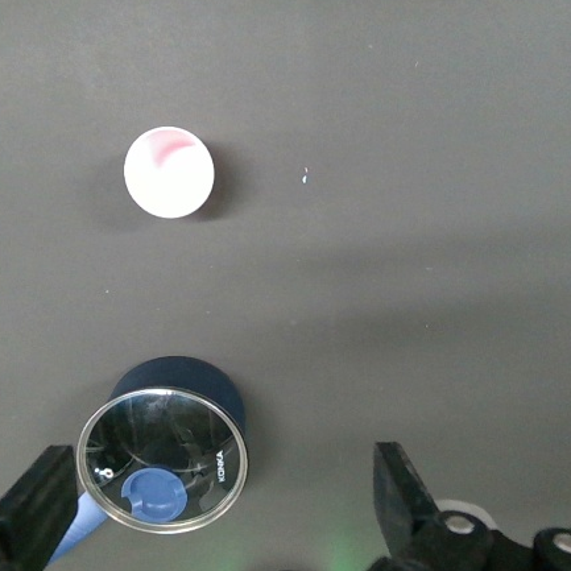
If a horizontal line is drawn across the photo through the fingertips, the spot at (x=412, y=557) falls below it.
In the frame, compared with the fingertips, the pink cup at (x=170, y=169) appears higher.
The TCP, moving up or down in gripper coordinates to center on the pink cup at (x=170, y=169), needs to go 0.138 m up.
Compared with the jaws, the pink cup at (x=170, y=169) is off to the left.
